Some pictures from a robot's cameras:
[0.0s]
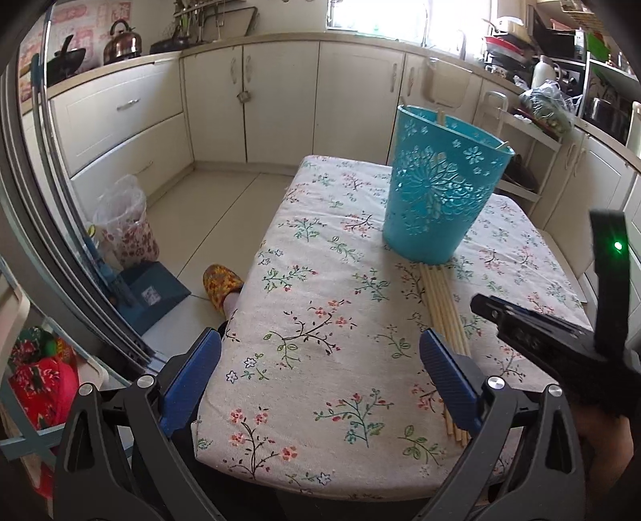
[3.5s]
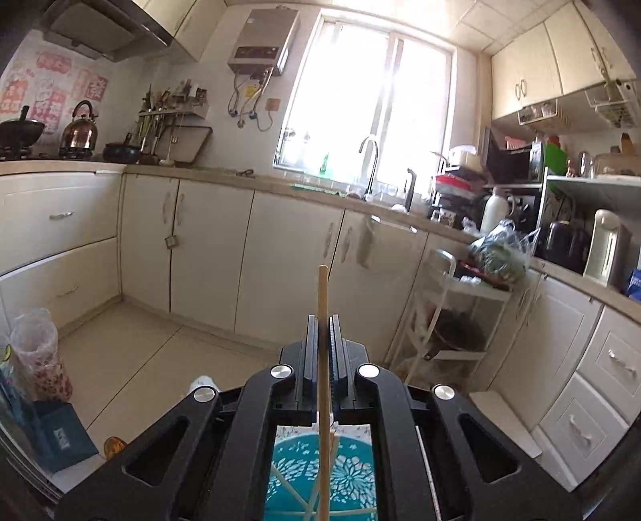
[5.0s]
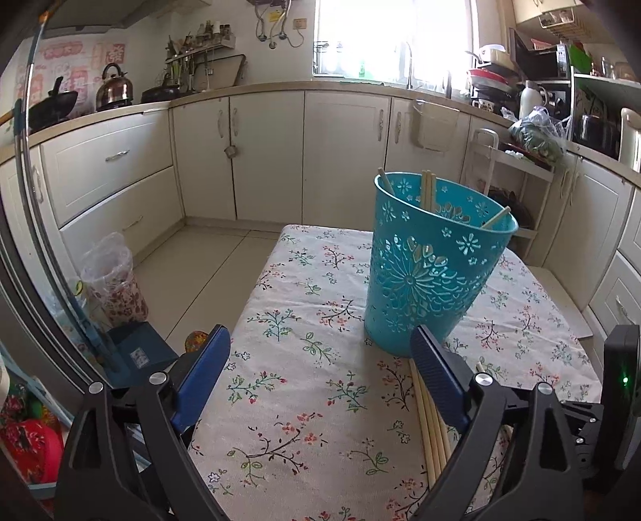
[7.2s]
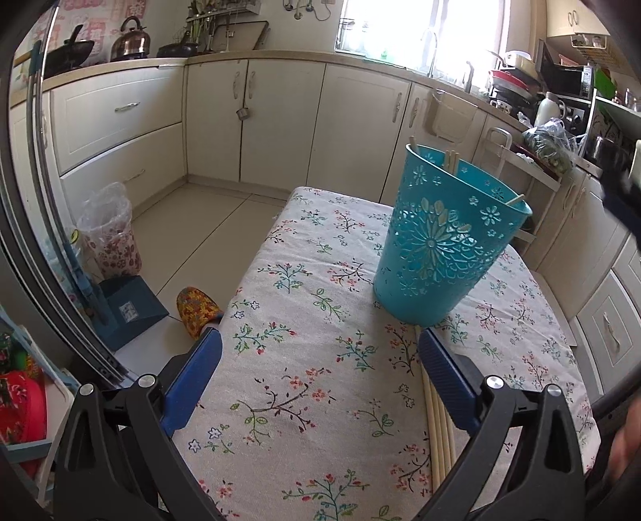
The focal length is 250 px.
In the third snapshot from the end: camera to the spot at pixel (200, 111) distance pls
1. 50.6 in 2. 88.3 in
1
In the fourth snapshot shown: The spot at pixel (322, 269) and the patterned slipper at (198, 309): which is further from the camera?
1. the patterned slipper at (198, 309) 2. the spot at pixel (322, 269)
1
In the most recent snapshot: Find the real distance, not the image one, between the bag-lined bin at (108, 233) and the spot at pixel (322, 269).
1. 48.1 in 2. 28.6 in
2
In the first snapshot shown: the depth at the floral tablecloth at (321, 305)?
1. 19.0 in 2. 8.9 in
2
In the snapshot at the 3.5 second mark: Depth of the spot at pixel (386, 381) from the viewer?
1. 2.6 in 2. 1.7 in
1
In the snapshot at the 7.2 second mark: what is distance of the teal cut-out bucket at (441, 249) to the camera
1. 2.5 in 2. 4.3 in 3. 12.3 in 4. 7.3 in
4
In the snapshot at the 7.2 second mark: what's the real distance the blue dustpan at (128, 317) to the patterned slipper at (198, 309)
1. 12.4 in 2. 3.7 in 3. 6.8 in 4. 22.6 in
1
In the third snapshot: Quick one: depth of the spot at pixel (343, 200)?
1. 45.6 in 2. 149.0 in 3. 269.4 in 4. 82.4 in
1
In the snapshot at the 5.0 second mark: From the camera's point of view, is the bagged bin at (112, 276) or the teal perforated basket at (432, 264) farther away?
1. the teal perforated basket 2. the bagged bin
2
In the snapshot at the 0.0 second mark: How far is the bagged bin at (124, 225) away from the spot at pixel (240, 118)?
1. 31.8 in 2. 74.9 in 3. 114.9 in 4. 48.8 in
1
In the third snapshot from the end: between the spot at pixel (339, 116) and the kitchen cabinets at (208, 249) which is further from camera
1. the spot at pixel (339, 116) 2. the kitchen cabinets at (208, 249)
1
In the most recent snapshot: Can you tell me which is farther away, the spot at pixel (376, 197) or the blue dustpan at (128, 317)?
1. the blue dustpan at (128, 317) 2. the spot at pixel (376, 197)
2
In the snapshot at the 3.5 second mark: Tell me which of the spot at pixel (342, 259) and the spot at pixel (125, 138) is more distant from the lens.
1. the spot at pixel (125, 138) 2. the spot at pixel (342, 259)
1
